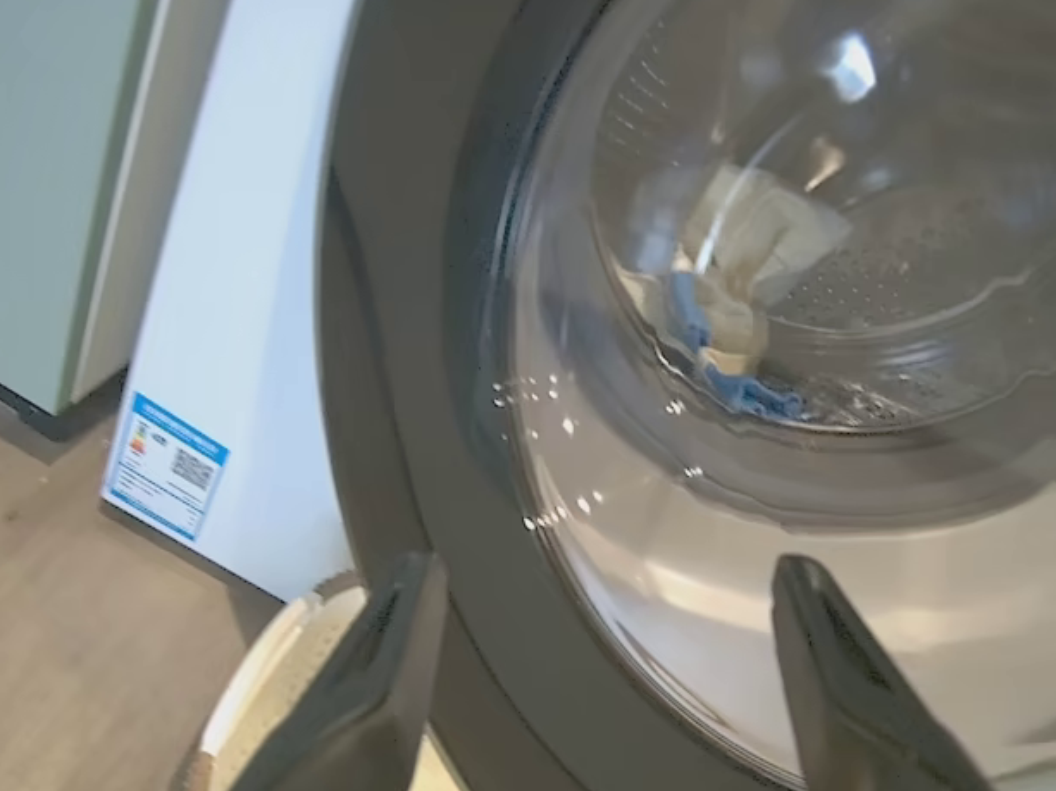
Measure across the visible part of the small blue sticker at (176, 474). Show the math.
Real size ≈ 6.9 cm
Endpoints: (122, 444), (212, 494)
Size in pixels = √((212 - 122)² + (494 - 444)²) = 103 px
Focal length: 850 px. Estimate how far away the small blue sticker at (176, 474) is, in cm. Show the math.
Depth = focal length · real size / size in pixels = 850 · 6.9 / 103 = 56.9 cm
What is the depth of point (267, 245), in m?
0.43
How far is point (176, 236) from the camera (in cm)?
44.9
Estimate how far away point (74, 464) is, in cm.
63.7
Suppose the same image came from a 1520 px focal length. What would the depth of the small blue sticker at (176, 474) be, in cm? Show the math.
Depth = focal length · real size / size in pixels = 1520 · 6.9 / 103 = 101.8 cm
